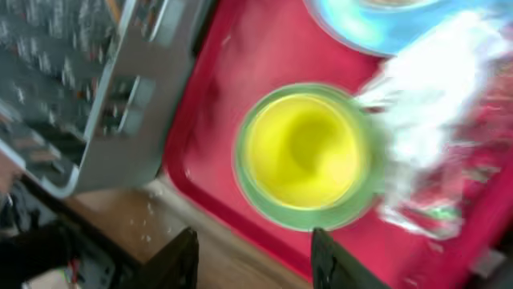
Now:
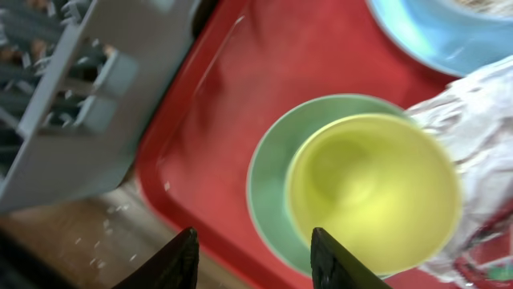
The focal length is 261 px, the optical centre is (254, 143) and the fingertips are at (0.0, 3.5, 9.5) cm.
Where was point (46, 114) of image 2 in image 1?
[99, 126]
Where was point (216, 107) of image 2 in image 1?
[216, 109]
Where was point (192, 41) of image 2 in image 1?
[194, 60]
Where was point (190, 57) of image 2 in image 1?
[194, 73]
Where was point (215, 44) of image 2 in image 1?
[210, 61]
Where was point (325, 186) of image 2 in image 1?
[302, 159]
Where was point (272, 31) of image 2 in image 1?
[253, 44]
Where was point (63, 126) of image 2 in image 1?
[111, 133]
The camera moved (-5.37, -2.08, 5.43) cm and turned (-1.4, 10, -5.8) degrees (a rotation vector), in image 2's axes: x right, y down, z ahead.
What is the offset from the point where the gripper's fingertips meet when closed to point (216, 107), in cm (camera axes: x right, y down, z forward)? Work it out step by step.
Match in image 1: (216, 109)
Lens distortion: small
With the camera's turn undone = (216, 109) rotated by (1.4, -10, 5.8) degrees = (172, 95)
Shift in x = 172 - 216 = -44 px
Pixels from centre = 172 - 254 = -82 px
Depth = (focal length · move right - pixels from centre · move ahead) / shift = (261 · (-5.37) - (-82) · 5.43) / (-44) = (-1401.57 - (-445.26)) / (-44) = -956.31 / (-44) = 21.7 cm
Right of the camera = (x - centre x) · depth / focal length = (216 - 254) · 21.7 / 261 = -3.2 cm
Down from the camera = (y - centre y) · depth / focal length = (107 - 143) · 21.7 / 261 = -3.0 cm
From the fingertips = (right, down, depth) - fingertips = (-3.2, -3.0, 21.7) - (0.0, 3.5, 9.5) = (-3.2, -6.5, 12.2) cm
Would closing now pinch that exact spot? no
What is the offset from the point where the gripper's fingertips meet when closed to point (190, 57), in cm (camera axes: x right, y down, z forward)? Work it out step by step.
Match in image 1: (194, 73)
Lens distortion: small
With the camera's turn undone = (194, 73) rotated by (1.4, -10, 5.8) degrees = (151, 53)
Shift in x = 151 - 190 = -39 px
Pixels from centre = 151 - 254 = -103 px
Depth = (focal length · move right - pixels from centre · move ahead) / shift = (261 · (-5.37) - (-103) · 5.43) / (-39) = (-1401.57 - (-559.29)) / (-39) = -842.28 / (-39) = 21.6 cm
Right of the camera = (x - centre x) · depth / focal length = (190 - 254) · 21.6 / 261 = -5.3 cm
Down from the camera = (y - centre y) · depth / focal length = (57 - 143) · 21.6 / 261 = -7.1 cm
From the fingertips = (right, down, depth) - fingertips = (-5.3, -7.1, 21.6) - (0.0, 3.5, 9.5) = (-5.3, -10.6, 12.1) cm
Would closing now pinch that exact spot? no
